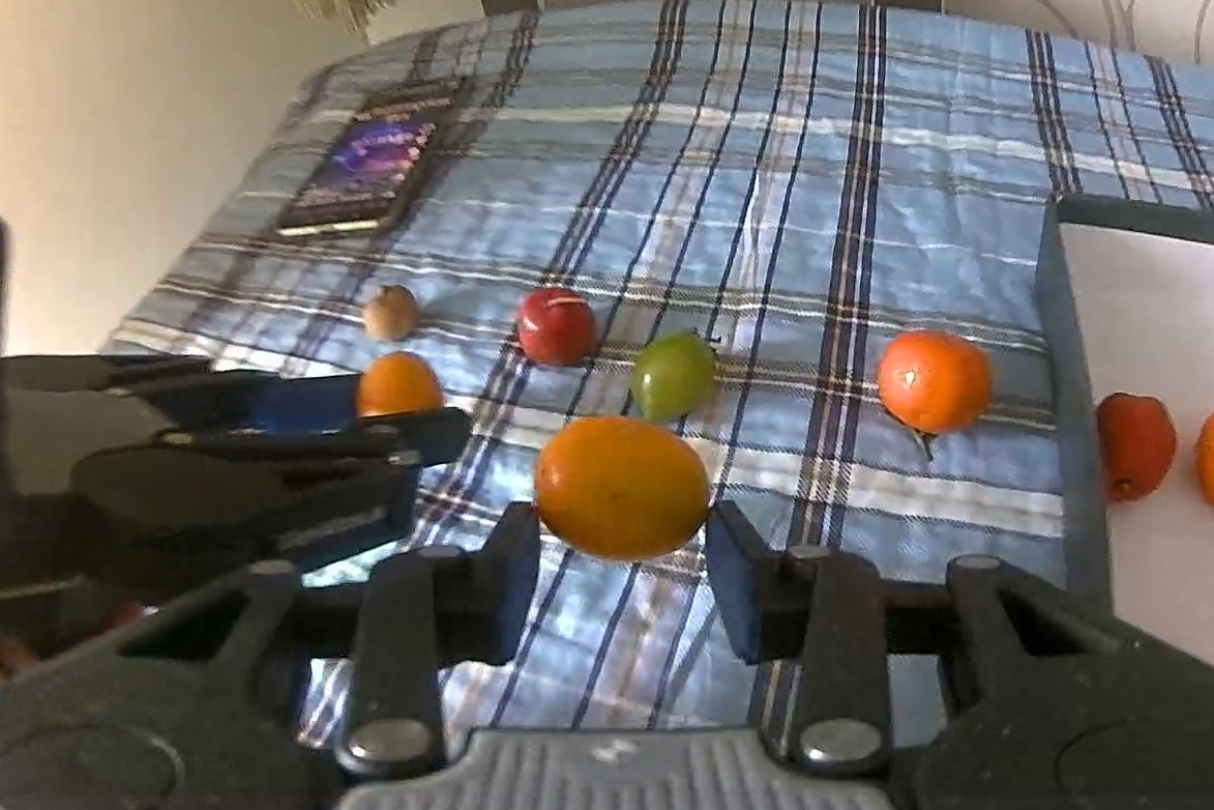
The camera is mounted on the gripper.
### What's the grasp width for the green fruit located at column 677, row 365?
3 centimeters, roughly.

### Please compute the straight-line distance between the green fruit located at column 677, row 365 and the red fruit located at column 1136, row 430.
Approximately 16 centimeters.

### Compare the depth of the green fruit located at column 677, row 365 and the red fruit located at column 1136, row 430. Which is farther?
It's the green fruit.

